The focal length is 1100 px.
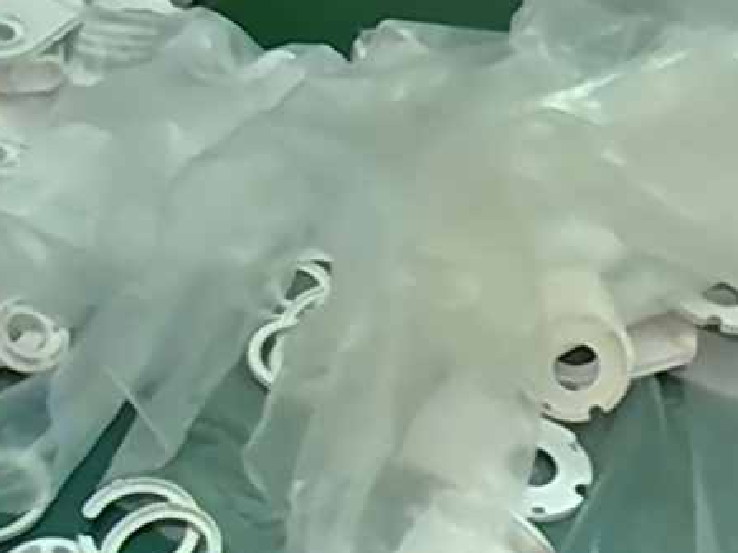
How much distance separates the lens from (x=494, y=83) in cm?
62.3

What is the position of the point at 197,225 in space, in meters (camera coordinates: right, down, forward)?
(-0.082, -0.025, 0.528)

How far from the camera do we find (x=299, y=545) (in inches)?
17.24

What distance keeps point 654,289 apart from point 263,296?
202 millimetres

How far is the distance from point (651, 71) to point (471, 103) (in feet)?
0.376

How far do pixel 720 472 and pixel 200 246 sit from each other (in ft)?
0.877

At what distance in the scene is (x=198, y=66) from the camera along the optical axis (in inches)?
26.75

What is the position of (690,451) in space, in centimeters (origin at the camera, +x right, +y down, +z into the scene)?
(14.7, 8.0, 50.4)

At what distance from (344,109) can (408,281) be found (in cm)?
16.3

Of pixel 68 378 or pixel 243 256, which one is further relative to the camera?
pixel 243 256

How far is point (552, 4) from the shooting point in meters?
0.628

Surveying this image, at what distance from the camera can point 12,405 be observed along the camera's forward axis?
51.9 cm

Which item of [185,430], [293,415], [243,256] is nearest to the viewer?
[293,415]

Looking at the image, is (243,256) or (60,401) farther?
(243,256)

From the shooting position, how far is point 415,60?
646mm

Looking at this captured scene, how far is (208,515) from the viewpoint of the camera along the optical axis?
0.486 m

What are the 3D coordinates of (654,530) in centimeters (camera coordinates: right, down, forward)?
(12.3, 11.0, 47.6)

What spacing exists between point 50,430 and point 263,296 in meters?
0.132

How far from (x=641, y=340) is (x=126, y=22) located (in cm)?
39.2

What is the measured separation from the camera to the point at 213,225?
1.774ft

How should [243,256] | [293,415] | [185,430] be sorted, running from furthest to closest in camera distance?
[243,256], [185,430], [293,415]

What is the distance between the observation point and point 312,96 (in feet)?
1.947

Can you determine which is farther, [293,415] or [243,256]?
[243,256]
